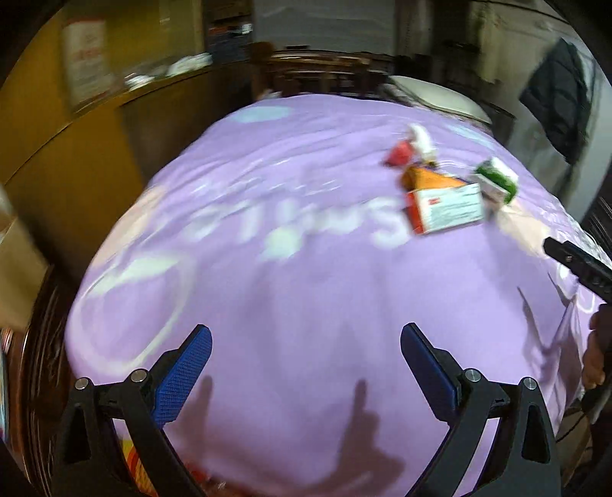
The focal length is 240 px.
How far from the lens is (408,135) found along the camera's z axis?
277 millimetres

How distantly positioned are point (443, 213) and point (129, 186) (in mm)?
496

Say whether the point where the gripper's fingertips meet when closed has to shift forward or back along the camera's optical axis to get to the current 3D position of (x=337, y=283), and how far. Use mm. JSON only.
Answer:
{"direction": "forward", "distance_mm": 60}

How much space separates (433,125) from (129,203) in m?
0.748

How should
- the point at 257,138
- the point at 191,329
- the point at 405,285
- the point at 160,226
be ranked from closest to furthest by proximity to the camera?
the point at 191,329 → the point at 405,285 → the point at 160,226 → the point at 257,138

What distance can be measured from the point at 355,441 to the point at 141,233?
0.290 m

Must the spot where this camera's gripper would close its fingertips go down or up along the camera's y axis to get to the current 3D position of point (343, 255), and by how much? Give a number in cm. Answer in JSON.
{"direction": "up", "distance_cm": 3.8}

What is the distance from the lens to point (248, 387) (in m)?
0.139

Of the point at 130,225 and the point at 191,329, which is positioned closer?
the point at 191,329

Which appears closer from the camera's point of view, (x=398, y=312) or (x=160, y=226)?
(x=398, y=312)

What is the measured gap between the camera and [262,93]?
103.6 centimetres

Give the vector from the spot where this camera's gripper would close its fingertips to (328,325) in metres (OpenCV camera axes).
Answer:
(0.016, 0.013, 0.038)

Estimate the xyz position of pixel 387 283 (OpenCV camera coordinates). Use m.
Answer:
(0.068, 0.020, 0.190)

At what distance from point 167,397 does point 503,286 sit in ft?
0.938

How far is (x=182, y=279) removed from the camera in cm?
18.9

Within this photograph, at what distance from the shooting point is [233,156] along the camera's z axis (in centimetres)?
32.9

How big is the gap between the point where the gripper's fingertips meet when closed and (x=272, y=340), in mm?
45

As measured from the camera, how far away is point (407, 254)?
0.691 feet

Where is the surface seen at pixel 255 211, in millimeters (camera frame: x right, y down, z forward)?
(-54, -51, 244)

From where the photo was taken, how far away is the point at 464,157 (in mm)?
371

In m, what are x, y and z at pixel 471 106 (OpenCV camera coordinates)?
(1.104, -1.031, 1.038)

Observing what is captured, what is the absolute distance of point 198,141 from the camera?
0.410 metres

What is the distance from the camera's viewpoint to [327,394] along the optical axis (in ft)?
0.452

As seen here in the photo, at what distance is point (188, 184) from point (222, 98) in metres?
0.884

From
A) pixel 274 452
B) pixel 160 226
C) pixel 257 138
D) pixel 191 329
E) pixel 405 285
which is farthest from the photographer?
pixel 257 138

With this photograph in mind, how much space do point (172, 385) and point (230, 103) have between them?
134.2 cm
